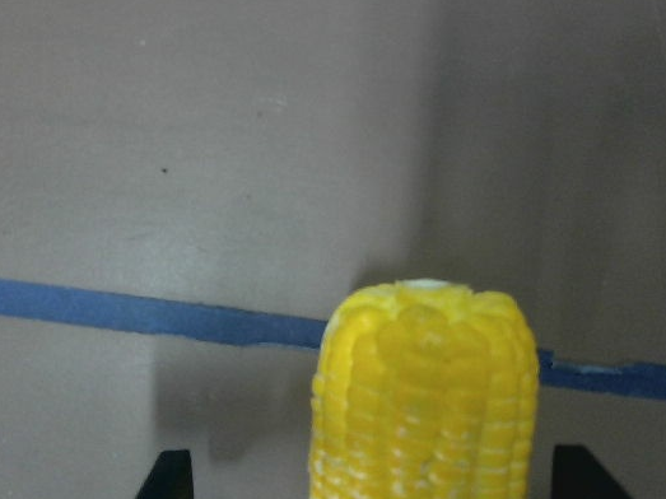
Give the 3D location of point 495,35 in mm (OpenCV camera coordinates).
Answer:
(42, -56, 155)

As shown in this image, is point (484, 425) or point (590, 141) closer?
point (484, 425)

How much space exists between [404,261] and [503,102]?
0.049 metres

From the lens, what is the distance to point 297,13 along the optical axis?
0.153 meters

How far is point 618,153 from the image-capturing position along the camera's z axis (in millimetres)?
158

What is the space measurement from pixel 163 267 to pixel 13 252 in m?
0.041

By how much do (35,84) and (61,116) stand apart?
0.035 ft

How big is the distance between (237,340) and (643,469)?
11.8cm

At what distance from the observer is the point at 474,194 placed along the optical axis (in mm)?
158

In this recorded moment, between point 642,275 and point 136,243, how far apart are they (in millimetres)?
136

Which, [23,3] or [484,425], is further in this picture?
[23,3]

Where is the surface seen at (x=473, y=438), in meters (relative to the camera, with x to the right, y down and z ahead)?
(0.027, 0.037, 0.115)

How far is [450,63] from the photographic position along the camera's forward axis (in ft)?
0.509

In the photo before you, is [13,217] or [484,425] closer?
[484,425]

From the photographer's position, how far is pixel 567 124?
15.7 cm

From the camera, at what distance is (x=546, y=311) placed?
16.1 cm

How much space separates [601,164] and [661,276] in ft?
0.114

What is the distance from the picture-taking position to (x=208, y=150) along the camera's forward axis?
156 mm

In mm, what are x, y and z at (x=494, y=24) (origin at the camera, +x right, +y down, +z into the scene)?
(42, -58, 154)

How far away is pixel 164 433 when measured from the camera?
0.163 meters

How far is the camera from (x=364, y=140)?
0.514ft
